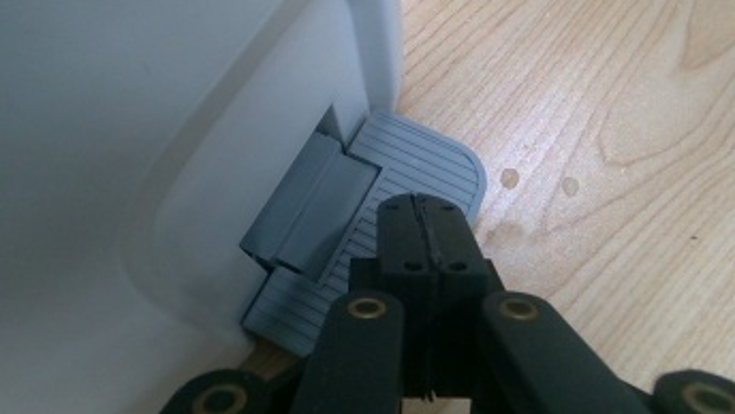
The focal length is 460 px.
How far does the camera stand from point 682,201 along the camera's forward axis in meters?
0.120

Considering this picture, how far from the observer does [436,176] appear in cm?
12.2

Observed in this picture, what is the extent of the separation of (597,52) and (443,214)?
0.090 metres

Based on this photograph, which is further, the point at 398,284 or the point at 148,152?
the point at 398,284

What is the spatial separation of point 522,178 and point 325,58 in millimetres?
66

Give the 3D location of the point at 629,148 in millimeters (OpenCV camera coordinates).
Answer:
(73, -16, 128)

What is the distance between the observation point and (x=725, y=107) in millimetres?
130

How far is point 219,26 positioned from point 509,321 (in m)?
0.055

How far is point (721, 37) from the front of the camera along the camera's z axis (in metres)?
0.140

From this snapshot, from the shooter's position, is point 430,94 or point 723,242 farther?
point 430,94

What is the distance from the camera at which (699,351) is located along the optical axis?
0.344 ft

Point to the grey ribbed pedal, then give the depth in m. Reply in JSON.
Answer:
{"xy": [417, 171], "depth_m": 0.122}

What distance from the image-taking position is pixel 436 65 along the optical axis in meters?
0.147

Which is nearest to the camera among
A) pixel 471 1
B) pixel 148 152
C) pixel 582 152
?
pixel 148 152

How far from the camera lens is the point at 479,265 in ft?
0.255

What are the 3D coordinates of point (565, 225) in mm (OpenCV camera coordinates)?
(52, 5, 121)

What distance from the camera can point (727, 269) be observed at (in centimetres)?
11.2

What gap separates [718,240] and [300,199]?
0.343 feet
